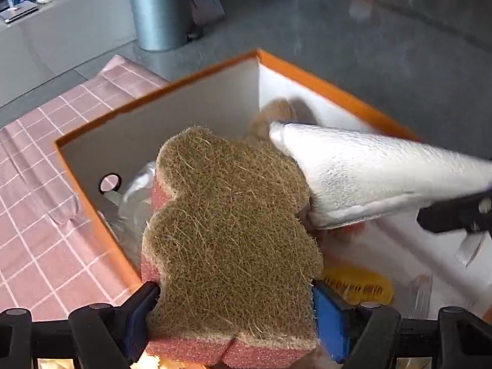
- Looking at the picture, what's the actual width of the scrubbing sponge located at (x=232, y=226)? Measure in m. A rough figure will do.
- About 0.07 m.
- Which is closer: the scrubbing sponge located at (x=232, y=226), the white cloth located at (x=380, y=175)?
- The scrubbing sponge.
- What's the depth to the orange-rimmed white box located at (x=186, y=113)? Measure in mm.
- About 313 mm.
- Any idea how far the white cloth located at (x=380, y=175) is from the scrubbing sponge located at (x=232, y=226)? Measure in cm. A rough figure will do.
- About 8 cm.
